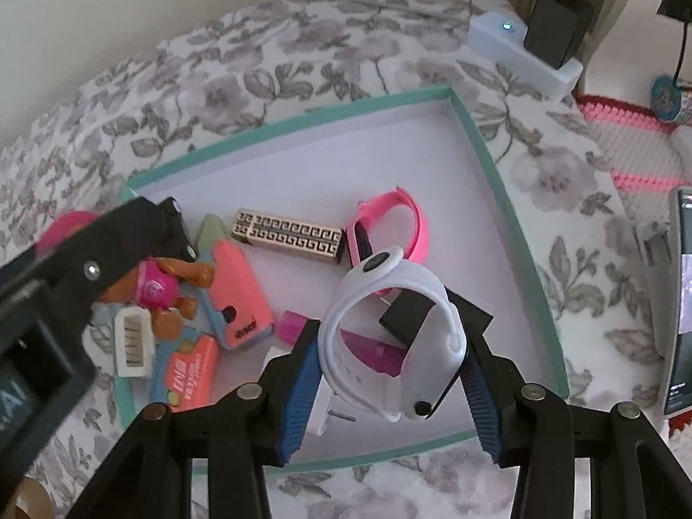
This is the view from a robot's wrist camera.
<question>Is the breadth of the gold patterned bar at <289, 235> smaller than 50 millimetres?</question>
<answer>yep</answer>
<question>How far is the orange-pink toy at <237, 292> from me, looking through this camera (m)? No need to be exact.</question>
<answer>0.19 metres</answer>
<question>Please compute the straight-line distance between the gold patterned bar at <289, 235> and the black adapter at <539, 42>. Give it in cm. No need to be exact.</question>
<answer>26 centimetres</answer>
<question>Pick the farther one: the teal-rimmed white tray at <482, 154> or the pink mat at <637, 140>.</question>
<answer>the pink mat</answer>
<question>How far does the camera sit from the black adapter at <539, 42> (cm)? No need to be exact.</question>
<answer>24 centimetres</answer>
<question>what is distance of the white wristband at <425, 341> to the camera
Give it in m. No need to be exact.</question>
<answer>0.11 metres</answer>
